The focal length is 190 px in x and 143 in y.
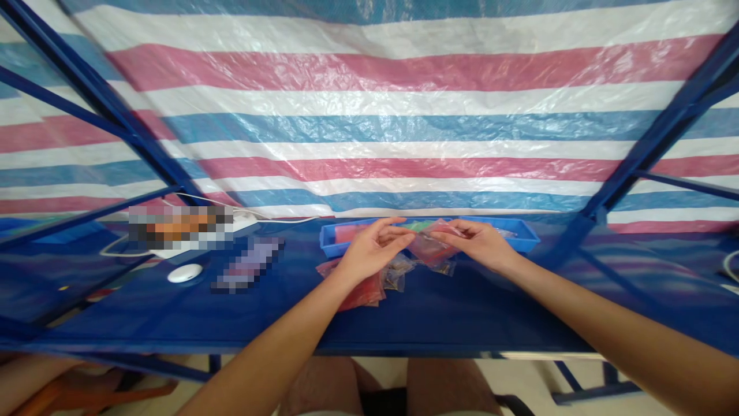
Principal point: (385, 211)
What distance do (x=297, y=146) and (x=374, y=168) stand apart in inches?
8.10

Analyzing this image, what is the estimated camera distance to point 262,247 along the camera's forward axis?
44.0 cm

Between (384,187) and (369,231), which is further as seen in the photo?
(384,187)

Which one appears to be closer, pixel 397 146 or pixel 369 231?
pixel 369 231

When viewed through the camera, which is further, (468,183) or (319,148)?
(468,183)

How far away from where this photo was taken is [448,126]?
471mm

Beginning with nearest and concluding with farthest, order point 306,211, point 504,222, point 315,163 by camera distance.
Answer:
point 504,222
point 315,163
point 306,211

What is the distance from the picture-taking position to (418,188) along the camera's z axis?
1.856 ft

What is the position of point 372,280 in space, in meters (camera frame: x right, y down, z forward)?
(-0.023, 0.163, 0.332)

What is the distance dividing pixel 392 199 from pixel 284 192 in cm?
34.3

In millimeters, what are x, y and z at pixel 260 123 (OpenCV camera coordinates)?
(-281, -258, 422)

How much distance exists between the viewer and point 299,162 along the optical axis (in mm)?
477

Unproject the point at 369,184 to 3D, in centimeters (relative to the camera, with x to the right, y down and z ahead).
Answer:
(-4.6, -10.2, 55.5)

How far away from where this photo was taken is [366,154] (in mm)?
505

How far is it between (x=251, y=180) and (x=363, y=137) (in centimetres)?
38.5

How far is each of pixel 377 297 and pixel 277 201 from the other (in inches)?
20.28

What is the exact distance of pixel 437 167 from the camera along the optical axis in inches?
20.53

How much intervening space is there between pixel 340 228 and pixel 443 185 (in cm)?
34.5

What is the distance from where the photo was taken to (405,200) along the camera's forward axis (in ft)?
1.920

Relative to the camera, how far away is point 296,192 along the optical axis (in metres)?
0.586

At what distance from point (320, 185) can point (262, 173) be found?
7.59 inches

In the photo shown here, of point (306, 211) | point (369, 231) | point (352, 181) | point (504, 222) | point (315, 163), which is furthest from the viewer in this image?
point (306, 211)

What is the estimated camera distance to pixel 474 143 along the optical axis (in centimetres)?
49.7
